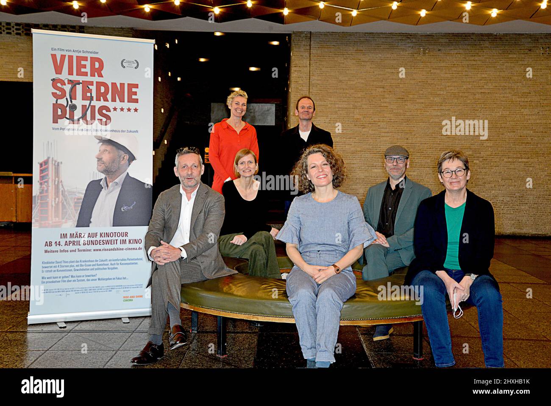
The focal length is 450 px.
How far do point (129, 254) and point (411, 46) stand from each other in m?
8.91

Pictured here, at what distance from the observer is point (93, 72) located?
12.6ft

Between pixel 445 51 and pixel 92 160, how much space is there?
915cm

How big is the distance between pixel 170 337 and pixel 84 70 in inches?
90.5

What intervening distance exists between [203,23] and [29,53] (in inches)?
168

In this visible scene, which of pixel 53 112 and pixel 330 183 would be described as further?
pixel 53 112

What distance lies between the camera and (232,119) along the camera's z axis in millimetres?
4961

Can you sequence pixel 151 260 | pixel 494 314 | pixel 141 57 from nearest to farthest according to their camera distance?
1. pixel 494 314
2. pixel 151 260
3. pixel 141 57

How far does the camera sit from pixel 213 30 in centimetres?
1013

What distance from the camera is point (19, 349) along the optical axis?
328 cm

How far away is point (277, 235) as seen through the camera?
3205mm

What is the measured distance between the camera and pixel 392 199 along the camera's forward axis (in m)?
3.91

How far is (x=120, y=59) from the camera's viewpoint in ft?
12.8

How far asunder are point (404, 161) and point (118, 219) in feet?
8.25

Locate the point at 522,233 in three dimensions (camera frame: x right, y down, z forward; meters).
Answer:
(5.81, 0.72, 10.68)

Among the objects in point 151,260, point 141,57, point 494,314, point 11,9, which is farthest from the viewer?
point 11,9

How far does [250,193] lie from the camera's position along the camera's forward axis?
4.35m

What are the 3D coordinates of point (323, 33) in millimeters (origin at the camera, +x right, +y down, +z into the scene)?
(1121, -3942, 10602)

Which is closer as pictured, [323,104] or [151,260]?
[151,260]

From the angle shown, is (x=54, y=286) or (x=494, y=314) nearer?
(x=494, y=314)

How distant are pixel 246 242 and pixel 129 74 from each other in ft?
5.88

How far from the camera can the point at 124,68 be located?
3.92m

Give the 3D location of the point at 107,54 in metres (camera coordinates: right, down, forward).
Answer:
(-1.43, -1.26, 3.86)
